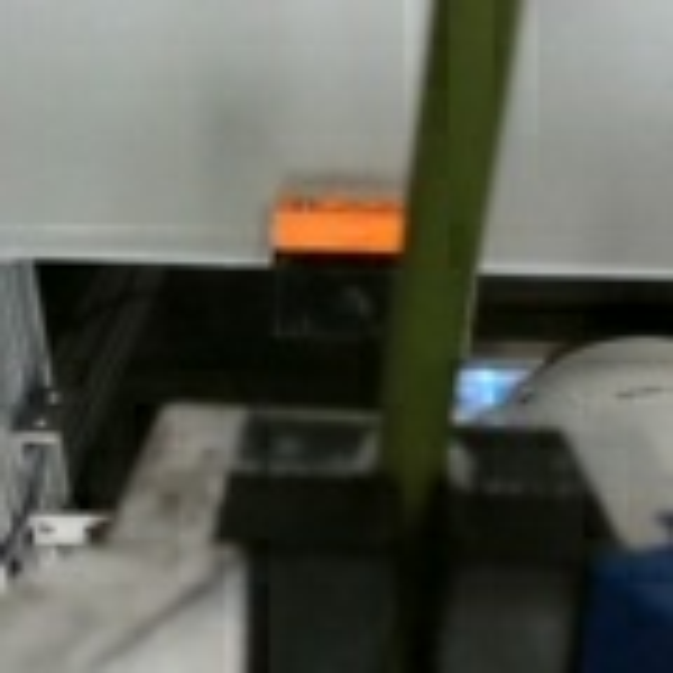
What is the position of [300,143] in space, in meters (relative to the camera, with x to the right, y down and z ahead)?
(-0.022, -0.078, 0.300)

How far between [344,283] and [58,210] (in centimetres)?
10.7

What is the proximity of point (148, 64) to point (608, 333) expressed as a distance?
29.3 centimetres

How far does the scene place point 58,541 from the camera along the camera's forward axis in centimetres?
52.5

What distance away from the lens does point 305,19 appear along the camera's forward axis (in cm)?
28.0

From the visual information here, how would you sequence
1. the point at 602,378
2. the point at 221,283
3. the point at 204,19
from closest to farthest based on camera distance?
the point at 204,19 < the point at 602,378 < the point at 221,283

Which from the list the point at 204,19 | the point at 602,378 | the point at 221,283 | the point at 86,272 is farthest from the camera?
the point at 221,283

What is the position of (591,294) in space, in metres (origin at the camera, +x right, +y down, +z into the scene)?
(0.147, -0.044, 0.548)

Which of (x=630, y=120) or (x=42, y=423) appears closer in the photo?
(x=630, y=120)

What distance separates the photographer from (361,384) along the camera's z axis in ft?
4.973

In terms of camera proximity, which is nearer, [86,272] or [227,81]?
[227,81]

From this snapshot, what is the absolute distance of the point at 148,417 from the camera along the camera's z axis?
59.50 inches

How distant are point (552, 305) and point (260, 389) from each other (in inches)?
40.15

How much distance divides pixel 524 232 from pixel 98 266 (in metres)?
0.773

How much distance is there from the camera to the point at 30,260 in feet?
1.652

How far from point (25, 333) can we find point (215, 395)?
1002 millimetres

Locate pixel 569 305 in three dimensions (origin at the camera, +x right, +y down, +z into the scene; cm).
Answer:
(12.9, -3.6, 53.6)

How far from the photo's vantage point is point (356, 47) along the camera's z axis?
0.286 metres

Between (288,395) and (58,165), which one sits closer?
(58,165)

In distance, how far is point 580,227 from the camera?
31.9 cm

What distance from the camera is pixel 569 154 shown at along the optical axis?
12.03 inches

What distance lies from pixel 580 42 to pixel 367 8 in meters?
0.072

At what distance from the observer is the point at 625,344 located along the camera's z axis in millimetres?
454
